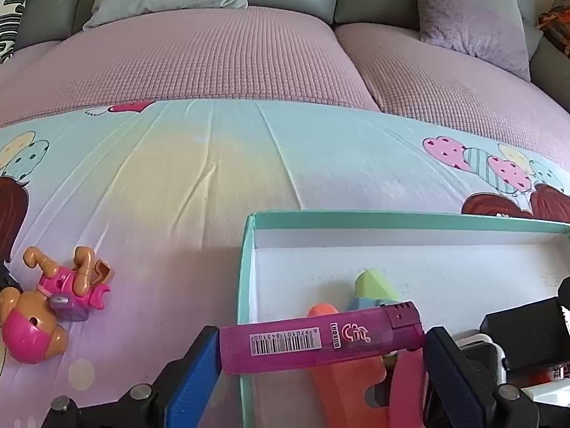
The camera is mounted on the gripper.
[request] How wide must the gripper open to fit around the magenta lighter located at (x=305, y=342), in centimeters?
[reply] approximately 1.8 centimeters
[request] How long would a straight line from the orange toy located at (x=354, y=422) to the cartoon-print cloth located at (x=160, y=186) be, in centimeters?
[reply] approximately 18.9 centimeters
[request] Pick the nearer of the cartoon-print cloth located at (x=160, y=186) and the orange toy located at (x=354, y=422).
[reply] the orange toy
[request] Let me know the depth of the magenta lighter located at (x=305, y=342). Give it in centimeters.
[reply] approximately 10.9 centimeters
